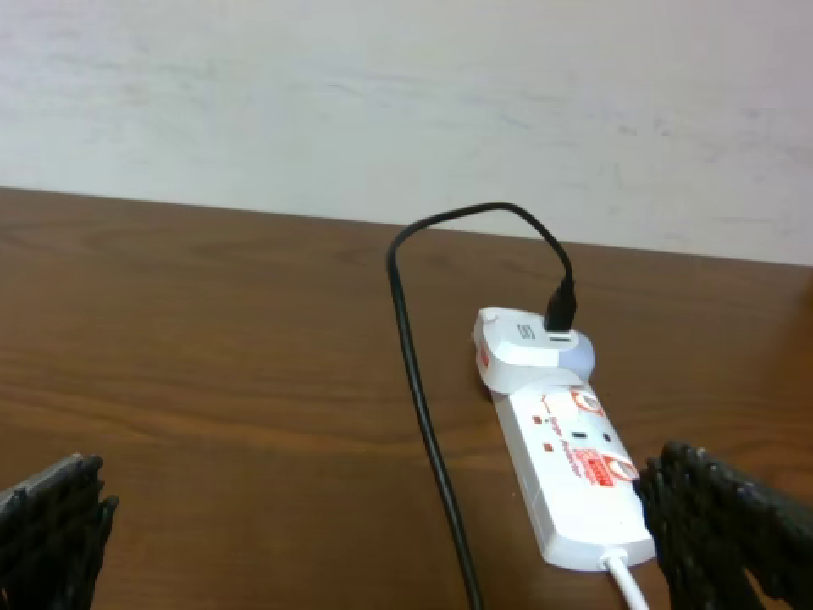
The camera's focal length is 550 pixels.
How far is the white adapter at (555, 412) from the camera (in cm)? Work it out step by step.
Real span: about 15.7 cm
Endpoints: (521, 313), (608, 567)
Apparent span = sqrt((608 - 521)^2 + (567 - 313)^2) = 268 px
Depth = focal length * real span / apparent span = 550 * 15.7 / 268 = 32.2 cm
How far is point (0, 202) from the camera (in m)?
0.579
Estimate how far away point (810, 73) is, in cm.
54.7
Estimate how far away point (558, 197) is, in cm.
61.6
